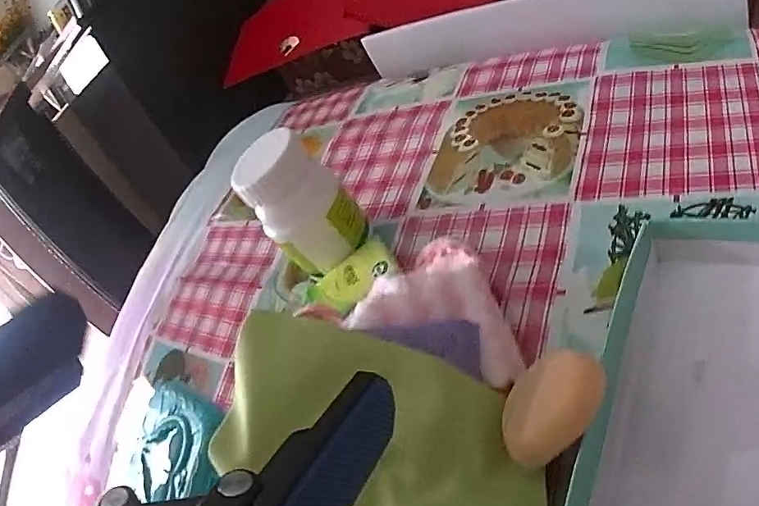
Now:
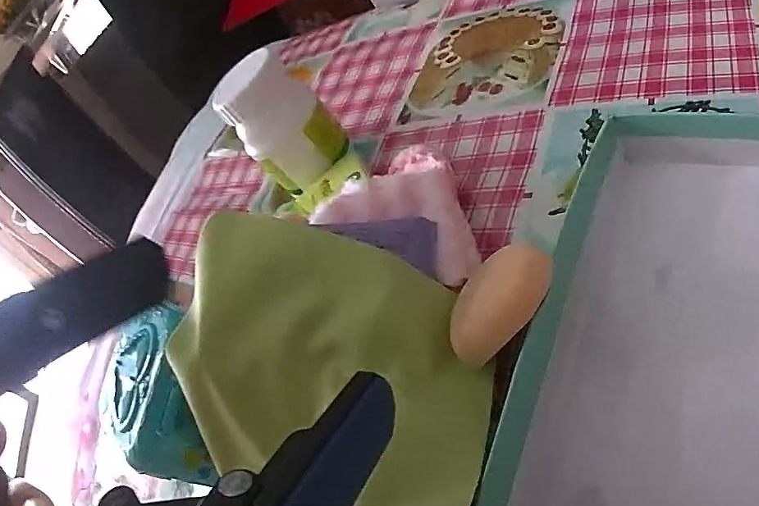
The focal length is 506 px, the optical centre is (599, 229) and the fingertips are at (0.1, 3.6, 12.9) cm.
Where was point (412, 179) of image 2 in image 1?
[449, 278]
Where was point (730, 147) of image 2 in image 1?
[757, 248]
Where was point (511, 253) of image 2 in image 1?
[562, 360]
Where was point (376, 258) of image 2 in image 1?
[425, 364]
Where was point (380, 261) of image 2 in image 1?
[429, 366]
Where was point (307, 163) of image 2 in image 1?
[329, 248]
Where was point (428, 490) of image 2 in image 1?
out of view
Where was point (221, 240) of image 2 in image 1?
[262, 340]
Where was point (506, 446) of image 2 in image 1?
out of view
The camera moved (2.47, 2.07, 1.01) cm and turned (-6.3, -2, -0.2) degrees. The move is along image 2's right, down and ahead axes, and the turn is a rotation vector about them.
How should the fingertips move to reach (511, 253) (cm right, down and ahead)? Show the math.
Same point in image 1: (562, 360)
Lens distortion: small
With the camera's turn undone = (562, 360) rotated by (6.3, 2, 0.2) degrees = (580, 302)
Disparity in x = 580 - 511 = 69 px
Pixels from centre = 580 - 599 = -19 px
Depth = (focal length * move right - pixels from centre * move ahead) / disparity = (506 * 2.47 - (-19) * 1.01) / 69 = (1249.82 - (-19.19)) / 69 = 1269.01 / 69 = 18.4 cm
Right of the camera = (x - centre x) * depth / focal length = (511 - 599) * 18.4 / 506 = -3.2 cm
Down from the camera = (y - centre y) * depth / focal length = (253 - 229) * 18.4 / 506 = 0.9 cm
From the fingertips = (right, down, depth) - fingertips = (-3.2, 0.9, 18.4) - (0.1, 3.6, 12.9) = (-3.3, -2.7, 5.5) cm
Between the fingers? no
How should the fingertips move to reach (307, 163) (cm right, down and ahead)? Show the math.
Same point in image 1: (329, 248)
Lens distortion: too large to triangulate
Estimated depth: about 27.4 cm
Right of the camera: about -18.1 cm
Down from the camera: about -4.1 cm
From the fingertips = (right, down, depth) - fingertips = (-18.1, -4.1, 27.4) - (0.1, 3.6, 12.9) = (-18.2, -7.7, 14.5) cm
Between the fingers? no
